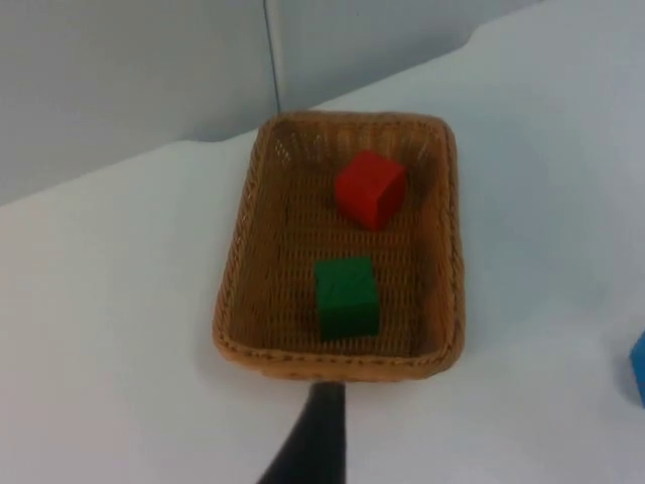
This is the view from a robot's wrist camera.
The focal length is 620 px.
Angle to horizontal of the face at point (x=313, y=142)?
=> 74 degrees
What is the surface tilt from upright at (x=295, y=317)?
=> 89 degrees
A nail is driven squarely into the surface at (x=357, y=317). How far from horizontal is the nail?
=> 2 degrees
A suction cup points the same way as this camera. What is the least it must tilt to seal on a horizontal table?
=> 39 degrees
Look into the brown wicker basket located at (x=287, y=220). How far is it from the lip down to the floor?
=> 2.2 inches
